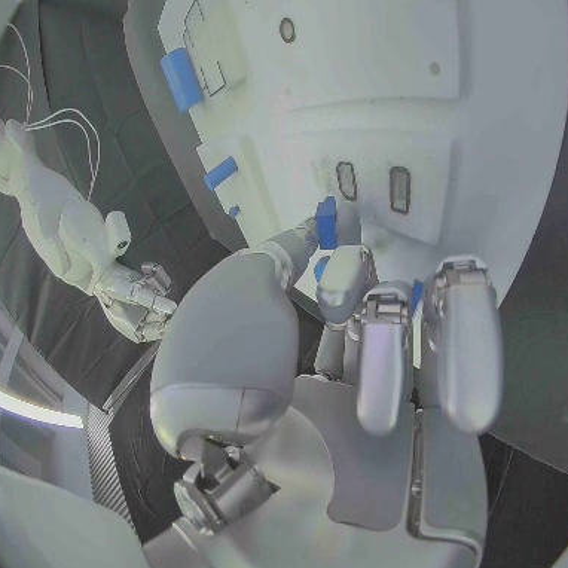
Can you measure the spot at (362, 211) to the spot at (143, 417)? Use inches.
50.4 in or so.
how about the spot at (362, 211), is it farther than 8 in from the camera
no
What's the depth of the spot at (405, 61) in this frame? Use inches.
2.1 in.
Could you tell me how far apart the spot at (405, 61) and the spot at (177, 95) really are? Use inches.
I get 9.5 in.
